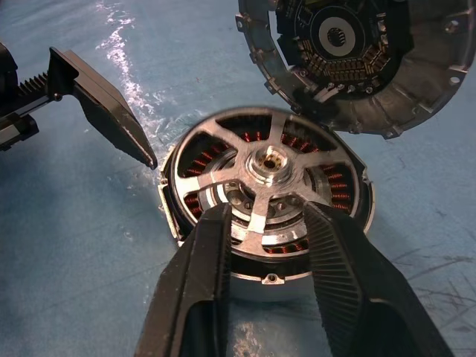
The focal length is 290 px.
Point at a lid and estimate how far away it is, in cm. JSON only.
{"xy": [361, 66], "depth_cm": 11.0}
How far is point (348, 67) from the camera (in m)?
0.114
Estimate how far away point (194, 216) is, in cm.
11.0
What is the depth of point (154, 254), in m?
0.146
